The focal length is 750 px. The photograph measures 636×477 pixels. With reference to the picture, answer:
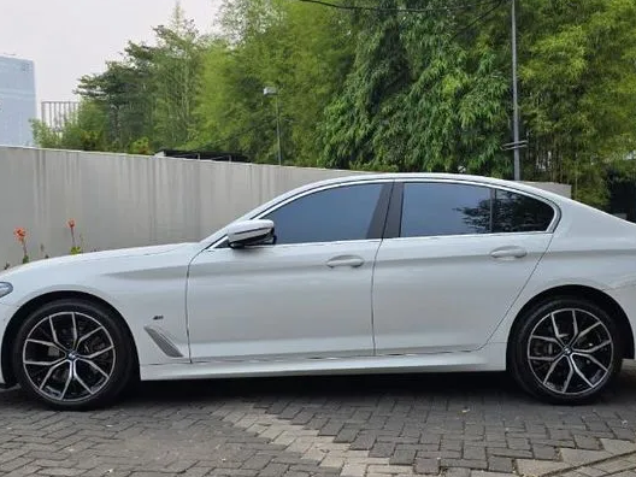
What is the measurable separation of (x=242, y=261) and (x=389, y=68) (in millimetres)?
19750

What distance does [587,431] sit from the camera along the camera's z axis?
4.17 m

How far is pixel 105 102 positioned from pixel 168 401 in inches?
2337

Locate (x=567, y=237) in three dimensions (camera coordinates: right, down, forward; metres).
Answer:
(1.62, 0.00, 4.83)

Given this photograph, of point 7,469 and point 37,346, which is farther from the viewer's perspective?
point 37,346

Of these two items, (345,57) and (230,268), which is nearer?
(230,268)

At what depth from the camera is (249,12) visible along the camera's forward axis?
32748mm

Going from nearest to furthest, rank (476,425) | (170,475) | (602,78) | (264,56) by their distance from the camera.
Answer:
(170,475) → (476,425) → (602,78) → (264,56)

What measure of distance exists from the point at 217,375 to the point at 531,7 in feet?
56.3

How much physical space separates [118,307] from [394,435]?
76.3 inches

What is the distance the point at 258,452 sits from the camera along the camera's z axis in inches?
152

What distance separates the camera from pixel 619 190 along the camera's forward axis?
1574 inches

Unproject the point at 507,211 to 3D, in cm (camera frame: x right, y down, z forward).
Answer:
(126, -18, 499)

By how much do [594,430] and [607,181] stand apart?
2088 centimetres

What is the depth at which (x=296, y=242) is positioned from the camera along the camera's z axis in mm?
4925

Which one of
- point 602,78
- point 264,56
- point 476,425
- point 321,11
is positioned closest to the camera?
point 476,425

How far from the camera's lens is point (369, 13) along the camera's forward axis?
79.1 feet

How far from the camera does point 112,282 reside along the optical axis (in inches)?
191

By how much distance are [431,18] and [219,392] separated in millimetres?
18735

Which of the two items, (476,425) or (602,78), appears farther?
(602,78)

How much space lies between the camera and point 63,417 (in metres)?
4.69

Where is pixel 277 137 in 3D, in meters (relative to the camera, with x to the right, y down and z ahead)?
(-1.68, -4.22, 32.36)

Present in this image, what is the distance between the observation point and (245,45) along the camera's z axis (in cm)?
3316
